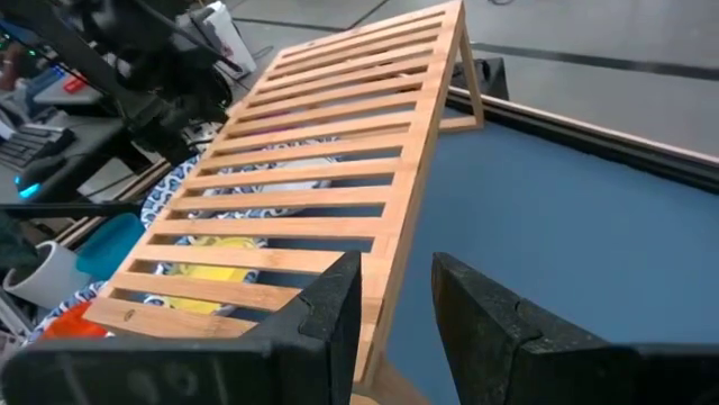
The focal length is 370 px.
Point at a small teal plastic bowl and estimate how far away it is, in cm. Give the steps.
Pixel: (103, 252)
Edges: (88, 272), (131, 214)
Size in the image = sqrt((131 - 88)^2 + (272 - 214)^2) = 72 px
Physical size ≈ 13.2 cm
Depth = focal length * physical size / size in the image = 370 * 13.2 / 72 = 67.8 cm
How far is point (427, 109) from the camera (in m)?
0.239
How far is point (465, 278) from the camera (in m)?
0.083
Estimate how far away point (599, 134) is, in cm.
39.1
